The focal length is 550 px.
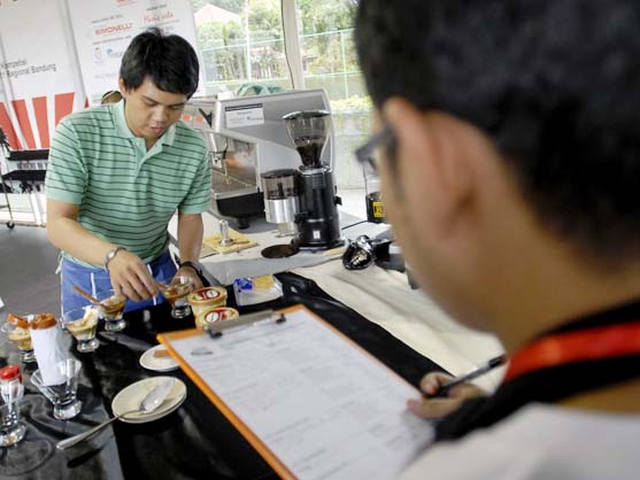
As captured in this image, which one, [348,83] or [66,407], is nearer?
[66,407]

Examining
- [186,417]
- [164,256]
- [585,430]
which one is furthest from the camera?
[164,256]

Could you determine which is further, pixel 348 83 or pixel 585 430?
pixel 348 83

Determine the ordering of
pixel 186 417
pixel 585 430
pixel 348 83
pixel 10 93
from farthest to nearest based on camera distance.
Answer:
pixel 10 93 → pixel 348 83 → pixel 186 417 → pixel 585 430

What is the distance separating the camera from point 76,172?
1.71m

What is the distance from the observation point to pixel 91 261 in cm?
163

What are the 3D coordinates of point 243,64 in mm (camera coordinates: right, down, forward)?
(-616, -1403, 4371)

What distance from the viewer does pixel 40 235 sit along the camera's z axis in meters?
5.55

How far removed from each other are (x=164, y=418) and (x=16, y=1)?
579 centimetres

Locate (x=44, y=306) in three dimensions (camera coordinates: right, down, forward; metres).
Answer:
(-1.91, 0.46, 3.80)

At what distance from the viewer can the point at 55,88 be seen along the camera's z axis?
5.38 meters

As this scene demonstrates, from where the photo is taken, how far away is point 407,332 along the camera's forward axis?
1232 mm

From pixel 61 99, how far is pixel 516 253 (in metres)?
5.84

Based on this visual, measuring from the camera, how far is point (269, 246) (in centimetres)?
205

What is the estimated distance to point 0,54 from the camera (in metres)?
5.67

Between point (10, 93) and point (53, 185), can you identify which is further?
point (10, 93)

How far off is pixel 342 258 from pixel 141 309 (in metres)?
0.62

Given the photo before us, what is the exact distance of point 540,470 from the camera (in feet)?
1.04

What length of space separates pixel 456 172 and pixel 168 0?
4578 mm

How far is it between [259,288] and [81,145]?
77cm

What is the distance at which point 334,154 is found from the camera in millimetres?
2320

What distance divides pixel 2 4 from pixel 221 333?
5.87 meters

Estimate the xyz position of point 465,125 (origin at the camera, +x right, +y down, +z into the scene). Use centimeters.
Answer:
(9, -7, 35)
